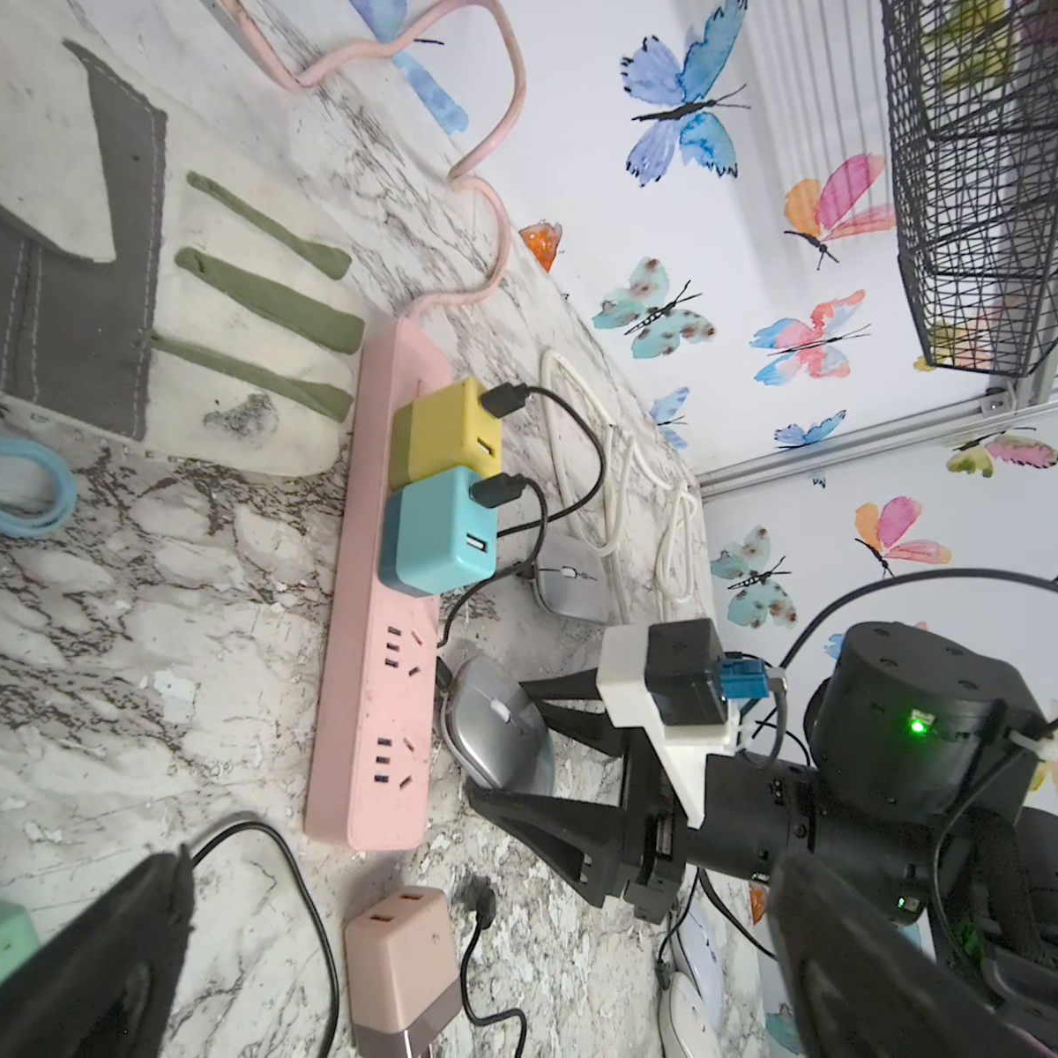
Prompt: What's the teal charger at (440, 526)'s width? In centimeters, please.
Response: about 5.2 centimeters

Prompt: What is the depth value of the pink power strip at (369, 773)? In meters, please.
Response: about 0.222 meters

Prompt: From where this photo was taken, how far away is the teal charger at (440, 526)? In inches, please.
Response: about 9.1 inches

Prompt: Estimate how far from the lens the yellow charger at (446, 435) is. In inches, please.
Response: about 9.8 inches

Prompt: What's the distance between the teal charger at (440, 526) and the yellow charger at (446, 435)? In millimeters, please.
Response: about 41 millimeters

